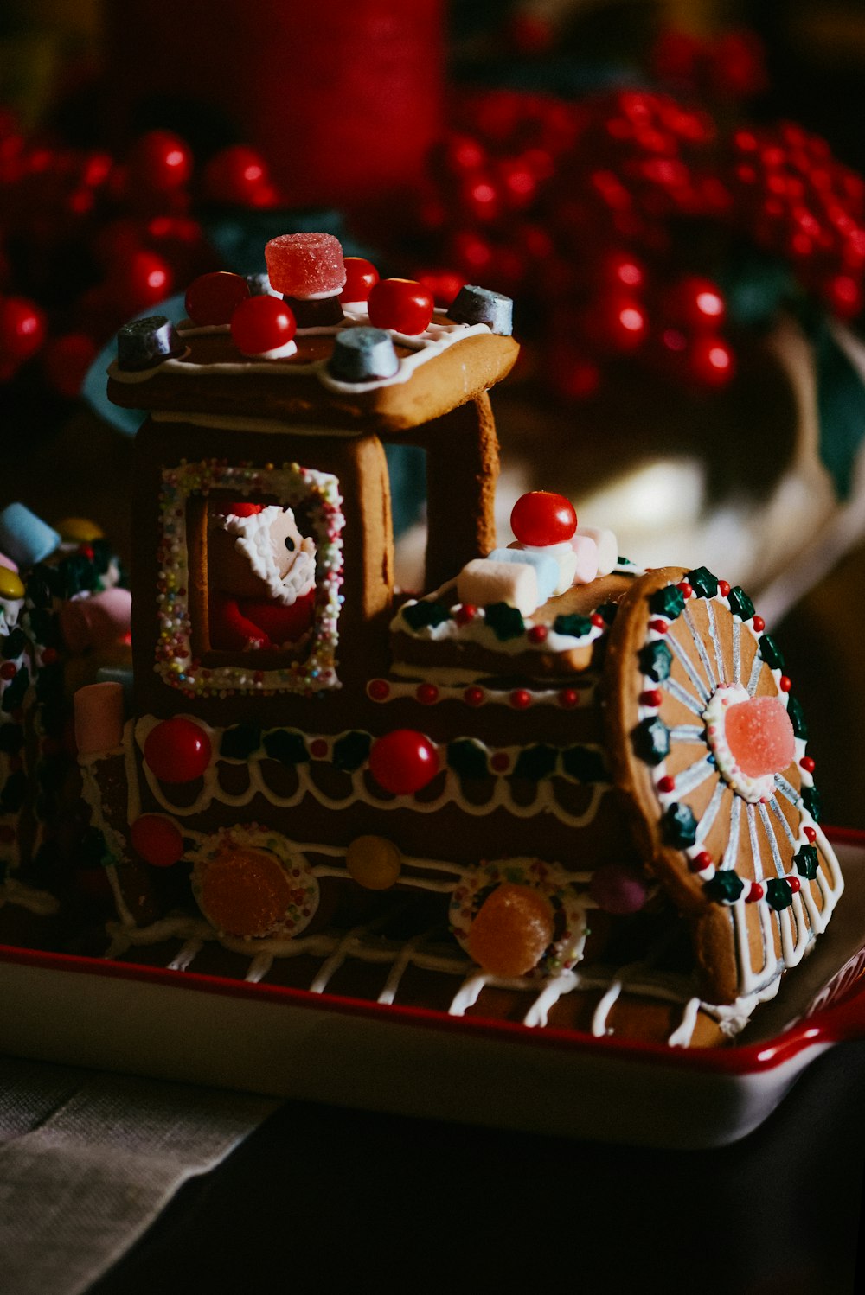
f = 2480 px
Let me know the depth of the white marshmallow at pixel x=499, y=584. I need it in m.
0.524 m.

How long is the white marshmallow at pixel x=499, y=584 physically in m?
0.017 m.

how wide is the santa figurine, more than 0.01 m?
Yes.

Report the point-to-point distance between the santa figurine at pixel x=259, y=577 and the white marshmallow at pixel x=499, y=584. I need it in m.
0.064 m.

